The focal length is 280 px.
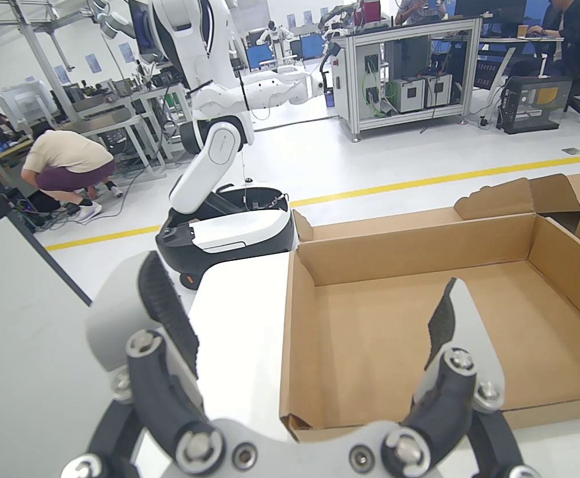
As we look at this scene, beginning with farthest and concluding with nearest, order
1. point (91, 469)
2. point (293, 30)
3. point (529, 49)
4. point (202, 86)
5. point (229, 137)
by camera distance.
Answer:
point (293, 30) → point (529, 49) → point (229, 137) → point (202, 86) → point (91, 469)

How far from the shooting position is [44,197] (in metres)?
3.093

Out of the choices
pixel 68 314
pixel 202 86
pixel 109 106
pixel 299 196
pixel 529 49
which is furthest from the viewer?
pixel 109 106

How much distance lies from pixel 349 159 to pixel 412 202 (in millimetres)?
946

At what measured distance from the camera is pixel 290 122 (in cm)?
390.0

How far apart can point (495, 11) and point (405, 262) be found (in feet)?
10.959

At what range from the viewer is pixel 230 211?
4.987 ft

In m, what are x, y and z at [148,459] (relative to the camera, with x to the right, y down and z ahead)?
(-0.135, 0.209, 0.238)

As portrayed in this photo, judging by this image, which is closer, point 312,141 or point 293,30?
point 312,141

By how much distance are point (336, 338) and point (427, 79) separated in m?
3.201

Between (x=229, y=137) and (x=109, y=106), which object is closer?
(x=229, y=137)

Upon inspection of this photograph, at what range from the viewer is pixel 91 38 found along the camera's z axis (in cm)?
441.5

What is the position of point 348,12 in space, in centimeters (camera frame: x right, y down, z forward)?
(70.2, -271.2, 339.0)

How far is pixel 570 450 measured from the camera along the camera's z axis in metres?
0.175

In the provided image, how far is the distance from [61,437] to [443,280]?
0.624m

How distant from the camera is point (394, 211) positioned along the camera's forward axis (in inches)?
70.91

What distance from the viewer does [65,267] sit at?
2122mm

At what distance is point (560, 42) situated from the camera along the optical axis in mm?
2261

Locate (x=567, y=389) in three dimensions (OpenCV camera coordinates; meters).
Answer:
(0.248, 0.132, 0.207)

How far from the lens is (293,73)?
1028mm

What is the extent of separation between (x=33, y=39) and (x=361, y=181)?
13.734 feet

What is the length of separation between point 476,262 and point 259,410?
12.90 inches

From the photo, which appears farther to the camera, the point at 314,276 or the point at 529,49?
the point at 529,49
